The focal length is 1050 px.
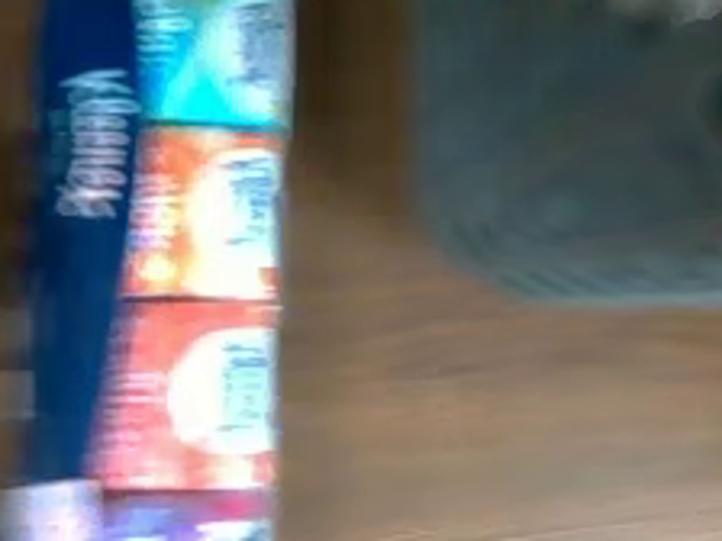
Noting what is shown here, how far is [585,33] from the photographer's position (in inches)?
8.98

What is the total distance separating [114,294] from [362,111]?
13.2 cm

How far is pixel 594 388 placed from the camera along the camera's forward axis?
42.2 cm

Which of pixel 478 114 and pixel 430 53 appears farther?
pixel 430 53

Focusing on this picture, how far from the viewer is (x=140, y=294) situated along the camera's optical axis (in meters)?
0.323

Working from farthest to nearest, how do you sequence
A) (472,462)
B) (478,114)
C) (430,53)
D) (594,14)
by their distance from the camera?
(472,462), (430,53), (478,114), (594,14)

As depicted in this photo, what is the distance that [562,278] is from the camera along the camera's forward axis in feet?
1.060

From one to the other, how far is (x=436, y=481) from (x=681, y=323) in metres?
0.127

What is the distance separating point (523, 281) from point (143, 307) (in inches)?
4.93

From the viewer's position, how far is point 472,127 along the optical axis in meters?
0.319

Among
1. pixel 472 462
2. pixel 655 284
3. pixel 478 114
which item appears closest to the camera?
pixel 655 284

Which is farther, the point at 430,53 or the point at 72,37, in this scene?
the point at 430,53

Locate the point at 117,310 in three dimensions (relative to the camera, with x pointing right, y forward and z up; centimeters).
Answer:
(-6.6, 32.1, -1.0)

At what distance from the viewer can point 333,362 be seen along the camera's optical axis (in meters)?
0.394

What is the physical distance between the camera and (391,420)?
0.397m

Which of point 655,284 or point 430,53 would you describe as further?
point 430,53

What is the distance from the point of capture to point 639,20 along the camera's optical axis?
19.8 centimetres

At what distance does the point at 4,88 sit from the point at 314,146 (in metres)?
0.104

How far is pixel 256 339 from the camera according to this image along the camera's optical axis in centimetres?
33.1

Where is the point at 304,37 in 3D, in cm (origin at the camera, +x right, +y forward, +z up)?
(-2.0, 40.9, 9.0)

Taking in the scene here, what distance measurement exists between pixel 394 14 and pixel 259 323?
15.3 centimetres

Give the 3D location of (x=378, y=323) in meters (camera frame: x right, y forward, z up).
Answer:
(0.008, 0.401, -0.019)
